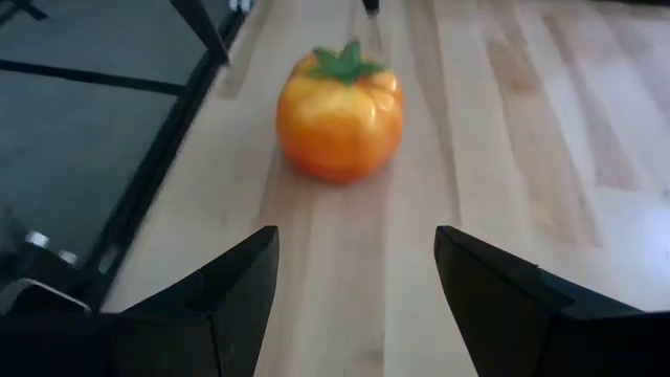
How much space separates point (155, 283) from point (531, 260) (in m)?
0.208

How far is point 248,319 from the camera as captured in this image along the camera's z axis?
0.256 feet

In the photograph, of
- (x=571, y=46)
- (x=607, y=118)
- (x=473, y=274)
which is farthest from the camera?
(x=571, y=46)

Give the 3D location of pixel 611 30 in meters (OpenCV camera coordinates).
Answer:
(0.290, -0.162, 0.354)

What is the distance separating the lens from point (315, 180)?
0.723ft

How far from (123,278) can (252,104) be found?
146 mm

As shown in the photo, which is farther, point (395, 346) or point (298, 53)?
point (298, 53)

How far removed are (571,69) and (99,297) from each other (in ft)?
1.303

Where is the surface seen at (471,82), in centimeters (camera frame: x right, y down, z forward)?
(11.7, -8.9, 29.1)

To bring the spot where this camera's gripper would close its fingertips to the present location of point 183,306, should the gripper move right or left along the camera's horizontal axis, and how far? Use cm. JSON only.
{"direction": "left", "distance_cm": 3.7}

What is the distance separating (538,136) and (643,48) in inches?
7.81

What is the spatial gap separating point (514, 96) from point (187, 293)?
0.974ft

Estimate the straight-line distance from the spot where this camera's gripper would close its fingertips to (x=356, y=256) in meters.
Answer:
0.085

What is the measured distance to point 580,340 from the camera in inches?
2.10

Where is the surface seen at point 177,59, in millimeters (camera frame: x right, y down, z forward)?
(-132, -107, 285)

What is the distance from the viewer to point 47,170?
0.214m

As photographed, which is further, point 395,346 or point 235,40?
point 235,40

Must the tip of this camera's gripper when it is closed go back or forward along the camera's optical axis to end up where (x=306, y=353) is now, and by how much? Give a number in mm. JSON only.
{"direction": "forward", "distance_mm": 52}

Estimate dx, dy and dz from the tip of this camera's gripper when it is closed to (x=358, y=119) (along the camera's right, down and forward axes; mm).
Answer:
(2, -53, 69)

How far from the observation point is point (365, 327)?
0.170 metres

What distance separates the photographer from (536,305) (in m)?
0.063

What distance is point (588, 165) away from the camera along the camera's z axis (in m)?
0.243

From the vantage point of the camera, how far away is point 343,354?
162 mm

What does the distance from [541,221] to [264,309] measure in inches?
7.61

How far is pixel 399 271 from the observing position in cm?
18.8

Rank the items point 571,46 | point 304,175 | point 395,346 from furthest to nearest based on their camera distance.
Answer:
point 571,46 > point 304,175 > point 395,346

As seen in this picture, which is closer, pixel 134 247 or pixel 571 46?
pixel 134 247
